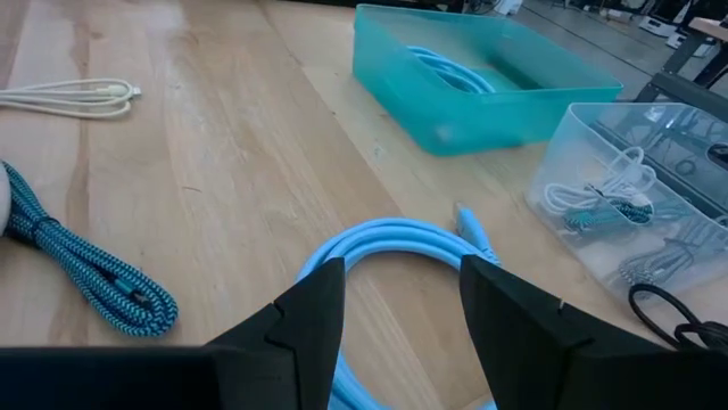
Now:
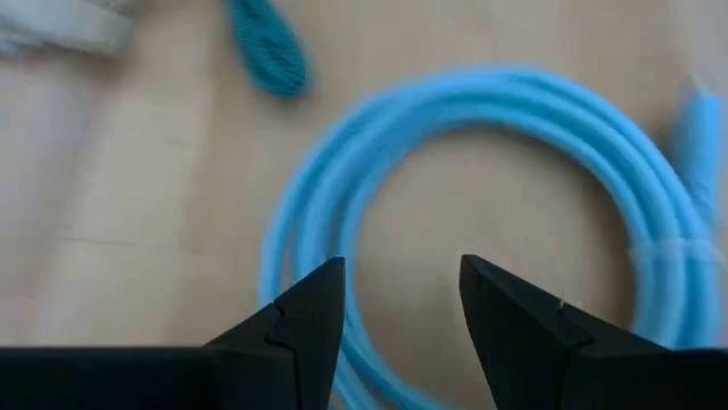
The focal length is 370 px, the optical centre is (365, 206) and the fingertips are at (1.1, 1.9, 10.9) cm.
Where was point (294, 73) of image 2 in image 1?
[158, 316]
